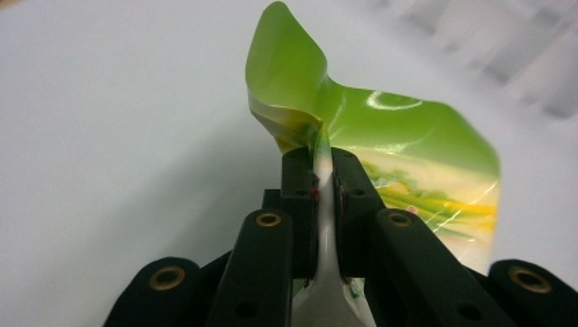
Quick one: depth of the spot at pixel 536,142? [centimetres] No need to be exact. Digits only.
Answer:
22
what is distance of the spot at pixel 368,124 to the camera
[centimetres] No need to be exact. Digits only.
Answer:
12
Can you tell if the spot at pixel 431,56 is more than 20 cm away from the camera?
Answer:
Yes.
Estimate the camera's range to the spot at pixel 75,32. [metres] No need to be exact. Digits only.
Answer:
0.24
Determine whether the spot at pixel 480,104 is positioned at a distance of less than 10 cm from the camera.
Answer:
No.
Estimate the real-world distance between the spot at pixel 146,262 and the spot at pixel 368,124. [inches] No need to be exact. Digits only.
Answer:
6
